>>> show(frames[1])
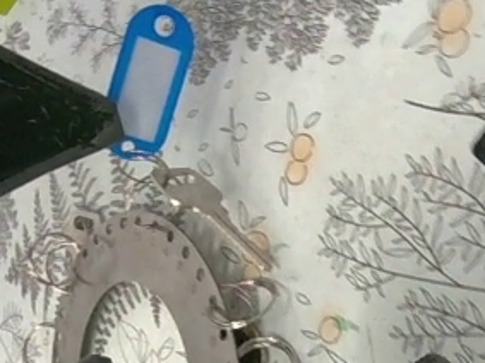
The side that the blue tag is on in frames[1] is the left.
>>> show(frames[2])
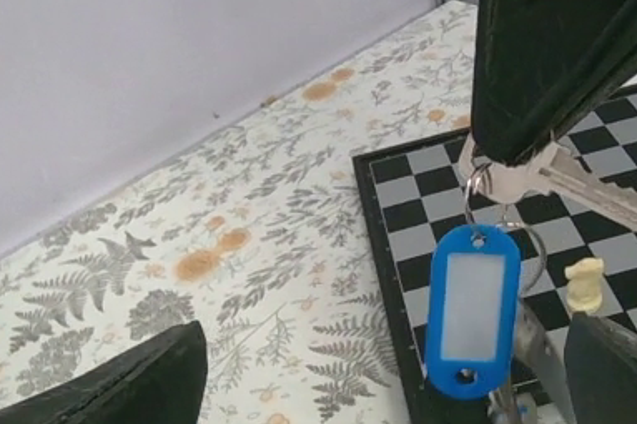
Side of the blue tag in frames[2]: right.
